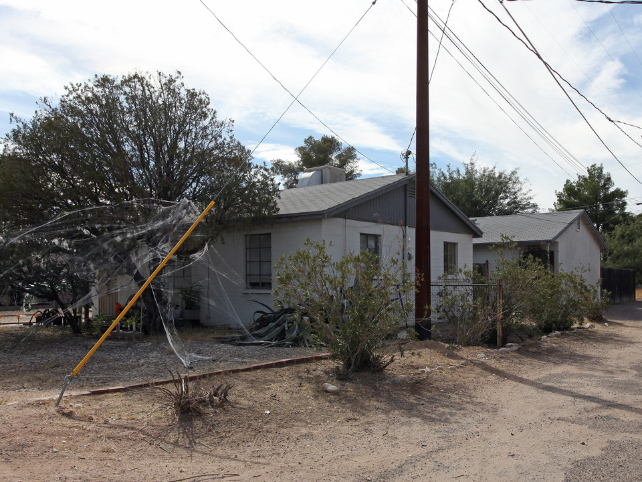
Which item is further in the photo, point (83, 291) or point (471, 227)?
point (471, 227)

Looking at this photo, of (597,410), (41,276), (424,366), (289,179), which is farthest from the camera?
(289,179)

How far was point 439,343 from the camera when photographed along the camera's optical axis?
35.6 ft

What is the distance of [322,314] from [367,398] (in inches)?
62.4

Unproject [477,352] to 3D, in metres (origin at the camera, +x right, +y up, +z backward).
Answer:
(3.08, -2.19, -10.58)

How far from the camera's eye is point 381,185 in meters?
16.0

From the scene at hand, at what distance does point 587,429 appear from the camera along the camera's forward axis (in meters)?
5.80

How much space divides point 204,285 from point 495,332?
781cm

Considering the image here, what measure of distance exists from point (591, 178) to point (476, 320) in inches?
1511

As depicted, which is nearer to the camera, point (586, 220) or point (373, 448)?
point (373, 448)

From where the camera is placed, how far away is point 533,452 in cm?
509

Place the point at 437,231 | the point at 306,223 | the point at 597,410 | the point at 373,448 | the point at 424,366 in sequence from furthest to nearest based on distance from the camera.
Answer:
the point at 437,231 → the point at 306,223 → the point at 424,366 → the point at 597,410 → the point at 373,448

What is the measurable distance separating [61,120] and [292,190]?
837 cm

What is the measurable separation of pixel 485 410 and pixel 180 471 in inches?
153

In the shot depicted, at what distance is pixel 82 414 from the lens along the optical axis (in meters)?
5.68

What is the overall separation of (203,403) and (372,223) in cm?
1019

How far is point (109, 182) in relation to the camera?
460 inches

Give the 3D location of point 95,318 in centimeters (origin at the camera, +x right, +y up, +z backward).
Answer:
(-606, -209, -1445)

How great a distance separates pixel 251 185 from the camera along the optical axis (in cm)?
1362

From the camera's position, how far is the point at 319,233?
45.8 feet

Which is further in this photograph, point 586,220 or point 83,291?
point 586,220

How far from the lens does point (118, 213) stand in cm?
1090

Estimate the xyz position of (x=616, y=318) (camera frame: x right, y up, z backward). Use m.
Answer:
(10.88, -2.85, -19.83)
